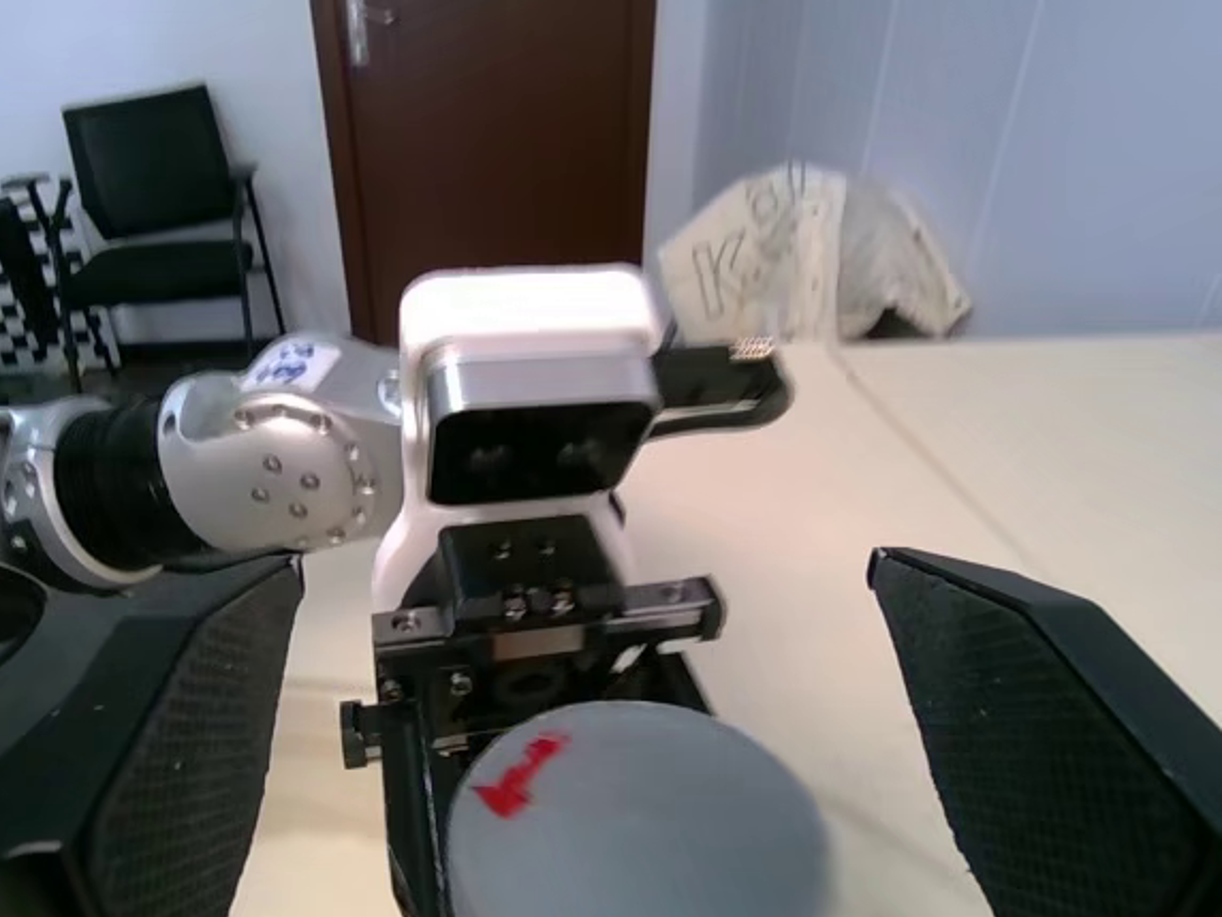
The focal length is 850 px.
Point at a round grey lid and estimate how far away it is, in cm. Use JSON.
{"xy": [639, 853], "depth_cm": 9.8}
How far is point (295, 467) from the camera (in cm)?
26.2
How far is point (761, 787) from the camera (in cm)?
10.6
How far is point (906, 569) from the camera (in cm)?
9.7
